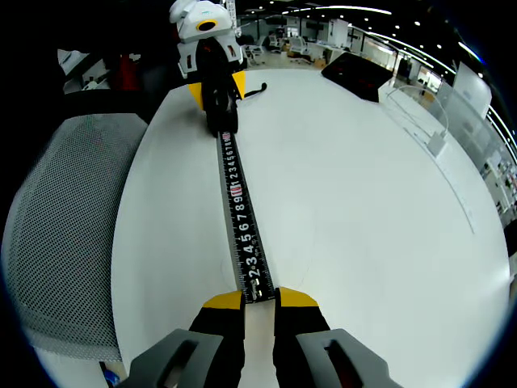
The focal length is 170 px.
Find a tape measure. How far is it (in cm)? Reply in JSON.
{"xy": [250, 263], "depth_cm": 12.6}
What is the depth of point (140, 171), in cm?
20.1
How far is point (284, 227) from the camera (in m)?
0.151
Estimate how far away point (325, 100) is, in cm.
28.1
